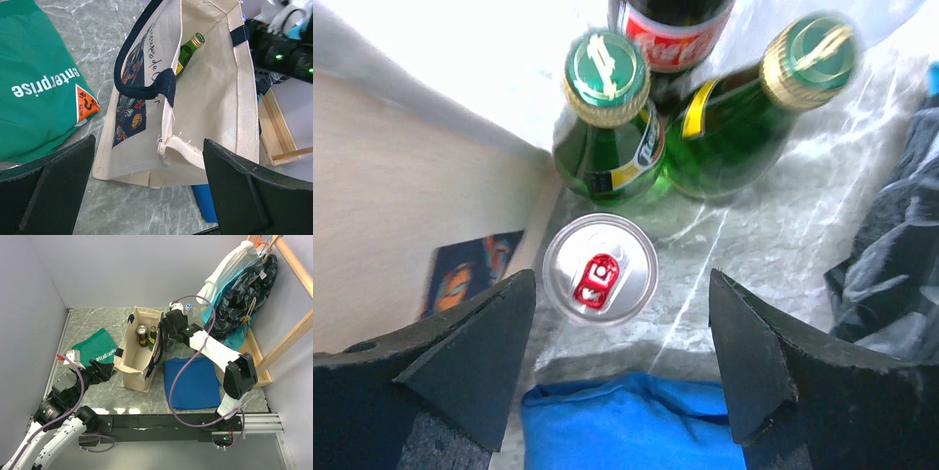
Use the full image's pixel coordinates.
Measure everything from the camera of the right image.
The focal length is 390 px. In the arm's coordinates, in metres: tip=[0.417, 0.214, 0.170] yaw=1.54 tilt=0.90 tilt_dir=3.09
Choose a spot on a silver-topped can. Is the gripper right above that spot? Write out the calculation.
Silver-topped can: at (599, 269)
Going straight down, the gripper lands at: (620, 275)
Error right in the image ≈ -0.009 m
Error up in the image ≈ 0.003 m
Image right, in the arm's axes = (cos(yaw), sin(yaw)) = (cos(1.54), sin(1.54)) = (0.031, 1.000)
Image up, in the arm's axes = (-sin(yaw), cos(yaw)) = (-1.000, 0.031)
Move = error right · image right + error up · image up = -0.009 · (0.031, 1.000) + 0.003 · (-1.000, 0.031) = (-0.003, -0.009) m
Target = tip + move = (0.417, 0.214) + (-0.003, -0.009) = (0.414, 0.205) m
Distance to move = √((-0.003)² + (-0.009)²) = 0.009 m
Lined up (within 0.02 m)? 0.009 < 0.02, so yes
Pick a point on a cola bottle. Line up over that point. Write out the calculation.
Cola bottle: at (670, 29)
Going straight down, the gripper lands at: (620, 275)
Error right in the image ≈ 0.021 m
Error up in the image ≈ 0.105 m
Image right, in the arm's axes = (cos(yaw), sin(yaw)) = (cos(1.54), sin(1.54)) = (0.031, 1.000)
Image up, in the arm's axes = (-sin(yaw), cos(yaw)) = (-1.000, 0.031)
Move = error right · image right + error up · image up = 0.021 · (0.031, 1.000) + 0.105 · (-1.000, 0.031) = (-0.104, 0.024) m
Target = tip + move = (0.417, 0.214) + (-0.104, 0.024) = (0.313, 0.238) m
Distance to move = √((-0.104)² + 0.024²) = 0.107 m
Lined up before moving (within 0.02 m)? 0.107 ≥ 0.02, so no
